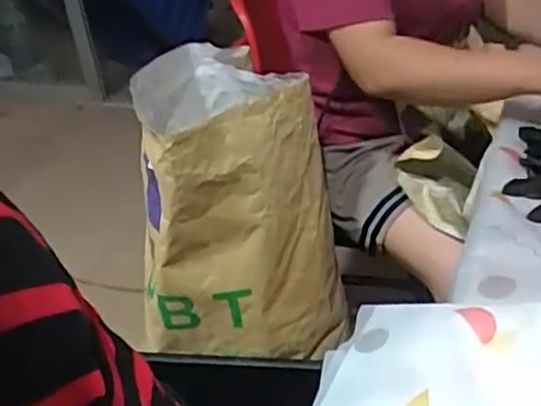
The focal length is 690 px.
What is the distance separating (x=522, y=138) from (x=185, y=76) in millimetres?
551

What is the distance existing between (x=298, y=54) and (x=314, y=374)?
0.462m

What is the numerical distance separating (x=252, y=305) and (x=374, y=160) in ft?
0.869

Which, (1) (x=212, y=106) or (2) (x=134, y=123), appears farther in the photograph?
(2) (x=134, y=123)

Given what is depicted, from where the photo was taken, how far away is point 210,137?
2.578 feet

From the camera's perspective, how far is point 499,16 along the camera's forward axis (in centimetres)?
106.9

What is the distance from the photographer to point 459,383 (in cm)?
45.6

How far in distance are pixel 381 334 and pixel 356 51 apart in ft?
1.327

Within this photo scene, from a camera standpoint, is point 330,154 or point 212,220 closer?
point 212,220

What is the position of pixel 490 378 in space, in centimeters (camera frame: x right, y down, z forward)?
(14.7, 11.7, 45.2)

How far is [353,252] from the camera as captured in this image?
1145mm

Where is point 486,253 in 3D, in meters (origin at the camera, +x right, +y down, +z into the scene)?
(0.202, 0.047, 0.634)

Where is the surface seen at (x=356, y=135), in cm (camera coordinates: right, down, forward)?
(12.5, -9.9, 99.7)

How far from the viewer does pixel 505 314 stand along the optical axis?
0.507m

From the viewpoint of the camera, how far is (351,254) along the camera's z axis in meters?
1.149

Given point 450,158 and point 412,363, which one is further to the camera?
point 450,158

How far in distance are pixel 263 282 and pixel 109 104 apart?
1678 millimetres

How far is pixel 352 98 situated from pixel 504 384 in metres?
0.579

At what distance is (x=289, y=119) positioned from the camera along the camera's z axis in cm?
84.6

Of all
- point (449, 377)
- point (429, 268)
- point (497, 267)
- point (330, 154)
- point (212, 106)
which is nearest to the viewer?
point (449, 377)

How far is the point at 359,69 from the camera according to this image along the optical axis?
2.758 feet

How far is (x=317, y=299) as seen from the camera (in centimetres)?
95.0

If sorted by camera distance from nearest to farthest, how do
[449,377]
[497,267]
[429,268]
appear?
[449,377] → [497,267] → [429,268]
